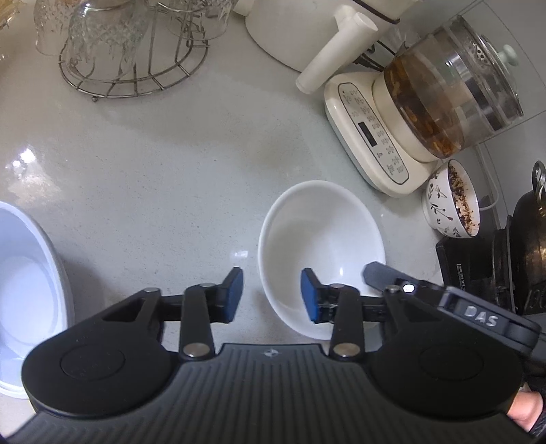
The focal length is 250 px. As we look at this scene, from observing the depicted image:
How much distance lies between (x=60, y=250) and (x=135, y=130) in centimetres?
11.5

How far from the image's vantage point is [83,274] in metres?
0.143

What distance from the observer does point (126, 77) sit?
0.608ft

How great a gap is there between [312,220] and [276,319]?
0.297 ft

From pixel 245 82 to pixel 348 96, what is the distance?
4.70 inches

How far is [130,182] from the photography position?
176 millimetres

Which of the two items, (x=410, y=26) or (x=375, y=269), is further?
(x=410, y=26)

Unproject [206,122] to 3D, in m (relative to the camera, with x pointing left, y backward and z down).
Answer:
(0.061, -0.219, -0.085)

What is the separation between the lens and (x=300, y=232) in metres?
0.229

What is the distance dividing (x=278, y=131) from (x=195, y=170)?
0.322 ft

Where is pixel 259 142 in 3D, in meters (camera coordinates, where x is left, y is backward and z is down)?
(0.013, -0.238, -0.069)

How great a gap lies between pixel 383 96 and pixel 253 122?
6.85 inches

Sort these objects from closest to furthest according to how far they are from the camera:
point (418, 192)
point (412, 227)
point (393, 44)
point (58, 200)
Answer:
point (58, 200) → point (412, 227) → point (418, 192) → point (393, 44)

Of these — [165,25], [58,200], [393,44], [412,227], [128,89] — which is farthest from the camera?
[393,44]

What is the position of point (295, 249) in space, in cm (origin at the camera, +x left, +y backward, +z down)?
(-2.0, -22.4, 3.0)

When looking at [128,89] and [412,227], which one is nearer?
[128,89]

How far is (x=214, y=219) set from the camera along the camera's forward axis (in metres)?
0.200

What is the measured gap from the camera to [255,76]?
0.260 m

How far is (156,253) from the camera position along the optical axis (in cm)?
17.3

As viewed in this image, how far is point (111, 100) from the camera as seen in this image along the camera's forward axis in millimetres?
181

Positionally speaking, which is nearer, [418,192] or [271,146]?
[271,146]

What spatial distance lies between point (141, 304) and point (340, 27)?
10.20 inches

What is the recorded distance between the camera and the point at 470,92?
0.630ft
